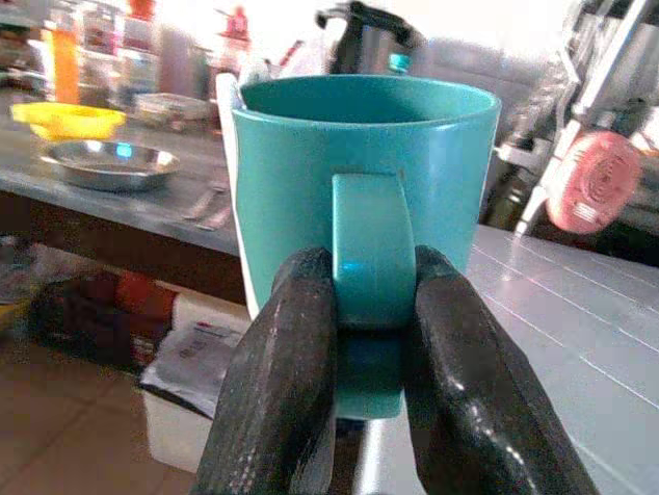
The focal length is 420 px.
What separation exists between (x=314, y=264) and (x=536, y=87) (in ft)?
2.857

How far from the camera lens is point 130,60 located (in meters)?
0.891

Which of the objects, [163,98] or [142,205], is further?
[163,98]

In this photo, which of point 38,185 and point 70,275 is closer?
point 38,185

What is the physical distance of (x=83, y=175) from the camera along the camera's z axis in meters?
0.467

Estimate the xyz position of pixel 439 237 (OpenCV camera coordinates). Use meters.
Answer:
(0.030, -0.003, 0.115)

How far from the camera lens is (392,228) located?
7.8cm

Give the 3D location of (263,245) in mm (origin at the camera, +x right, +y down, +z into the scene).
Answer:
(-18, 0, 115)

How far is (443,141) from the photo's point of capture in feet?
0.311

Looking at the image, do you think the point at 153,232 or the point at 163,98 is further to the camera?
the point at 163,98

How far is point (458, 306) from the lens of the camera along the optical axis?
6.9 centimetres

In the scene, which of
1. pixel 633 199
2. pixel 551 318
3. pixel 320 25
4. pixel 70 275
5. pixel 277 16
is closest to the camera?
pixel 551 318

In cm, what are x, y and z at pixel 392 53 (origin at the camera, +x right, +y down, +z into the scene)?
(11.7, -36.1, 77.8)

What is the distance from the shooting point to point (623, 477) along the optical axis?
0.238m

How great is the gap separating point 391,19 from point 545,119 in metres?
0.335

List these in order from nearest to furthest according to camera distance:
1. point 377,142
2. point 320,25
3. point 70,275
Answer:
point 377,142, point 320,25, point 70,275

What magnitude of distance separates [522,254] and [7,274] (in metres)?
1.202

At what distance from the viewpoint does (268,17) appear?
924 mm

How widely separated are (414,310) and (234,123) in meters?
0.064

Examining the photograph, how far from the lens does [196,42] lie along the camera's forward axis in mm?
1031

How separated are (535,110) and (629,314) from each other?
0.456 metres

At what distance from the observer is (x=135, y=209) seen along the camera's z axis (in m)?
0.459

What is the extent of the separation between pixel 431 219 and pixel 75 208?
47.4 cm
